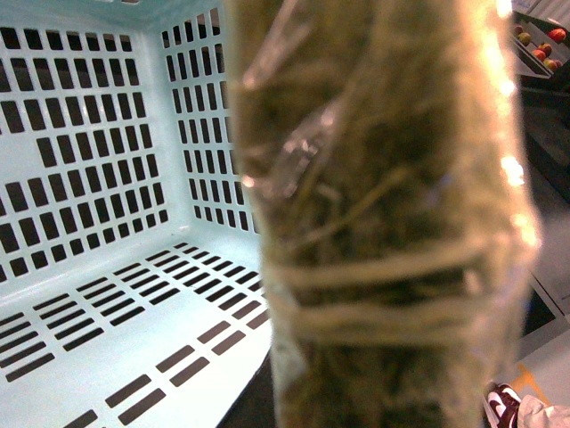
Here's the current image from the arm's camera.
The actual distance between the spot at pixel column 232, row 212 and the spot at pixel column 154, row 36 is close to 6.4 inches.
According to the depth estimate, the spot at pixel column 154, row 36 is 11.7 inches from the camera.
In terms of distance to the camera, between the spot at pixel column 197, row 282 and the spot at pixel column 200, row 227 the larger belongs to the spot at pixel column 200, row 227.
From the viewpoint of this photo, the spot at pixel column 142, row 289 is 11.1 inches away.
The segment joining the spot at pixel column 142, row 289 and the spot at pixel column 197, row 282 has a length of 1.7 inches.
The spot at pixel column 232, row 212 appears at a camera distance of 12.8 inches.
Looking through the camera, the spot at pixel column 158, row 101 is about 12.5 inches away.
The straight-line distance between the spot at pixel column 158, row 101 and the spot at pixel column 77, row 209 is 4.6 inches.
